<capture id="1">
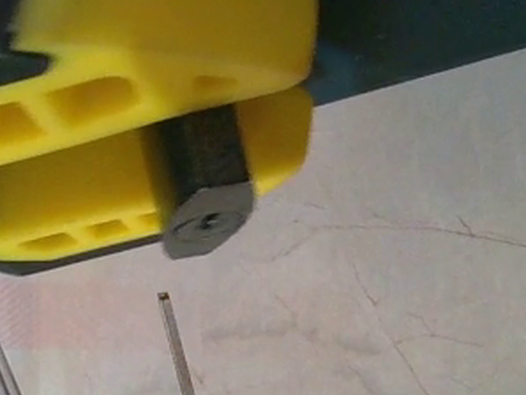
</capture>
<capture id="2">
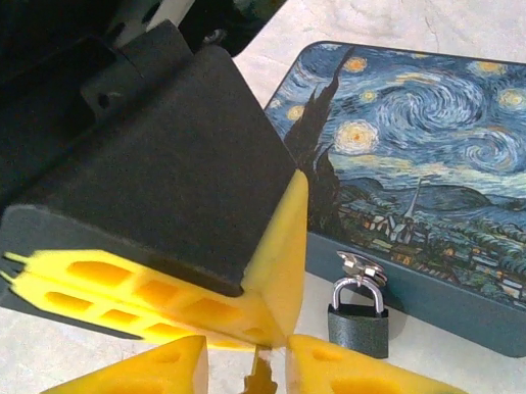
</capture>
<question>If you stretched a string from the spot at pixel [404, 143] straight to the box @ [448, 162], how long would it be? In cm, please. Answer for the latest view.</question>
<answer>about 2.3 cm</answer>
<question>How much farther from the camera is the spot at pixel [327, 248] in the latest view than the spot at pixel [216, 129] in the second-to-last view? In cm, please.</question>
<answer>10.5 cm</answer>
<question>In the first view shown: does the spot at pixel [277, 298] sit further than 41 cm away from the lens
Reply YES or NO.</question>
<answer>NO</answer>
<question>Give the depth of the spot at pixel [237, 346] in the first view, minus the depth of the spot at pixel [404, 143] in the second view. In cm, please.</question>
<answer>6.3 cm</answer>
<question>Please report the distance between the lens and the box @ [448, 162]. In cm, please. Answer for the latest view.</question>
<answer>about 19.4 cm</answer>
